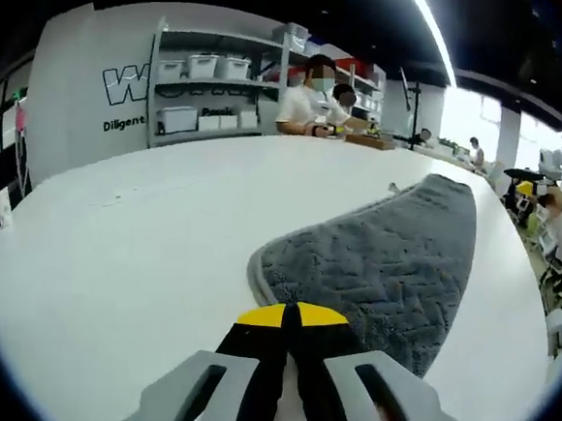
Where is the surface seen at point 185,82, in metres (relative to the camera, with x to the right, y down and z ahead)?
(-0.940, -1.247, 1.563)

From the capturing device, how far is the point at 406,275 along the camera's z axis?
0.142m

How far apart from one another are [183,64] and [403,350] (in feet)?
8.177

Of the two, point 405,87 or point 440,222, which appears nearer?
point 440,222

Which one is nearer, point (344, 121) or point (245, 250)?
point (245, 250)

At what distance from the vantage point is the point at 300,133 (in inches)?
52.05

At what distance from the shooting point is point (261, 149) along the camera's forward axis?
2.283 ft

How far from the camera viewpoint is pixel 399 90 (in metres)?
4.517

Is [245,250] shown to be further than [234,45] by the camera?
No

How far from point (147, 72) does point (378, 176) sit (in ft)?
8.648

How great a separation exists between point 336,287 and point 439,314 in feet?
0.276

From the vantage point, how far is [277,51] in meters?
2.125

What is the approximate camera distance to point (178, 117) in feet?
5.991

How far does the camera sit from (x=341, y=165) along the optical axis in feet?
1.801

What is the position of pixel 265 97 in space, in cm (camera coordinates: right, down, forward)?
(-23.9, -171.4, 277.1)

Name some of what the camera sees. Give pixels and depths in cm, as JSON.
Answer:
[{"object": "white table", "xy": [119, 262], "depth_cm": 14.9}, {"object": "folded grey towel", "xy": [386, 262], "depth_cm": 15.7}]

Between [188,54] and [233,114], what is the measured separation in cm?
110.9

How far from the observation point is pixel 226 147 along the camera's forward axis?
0.725 m
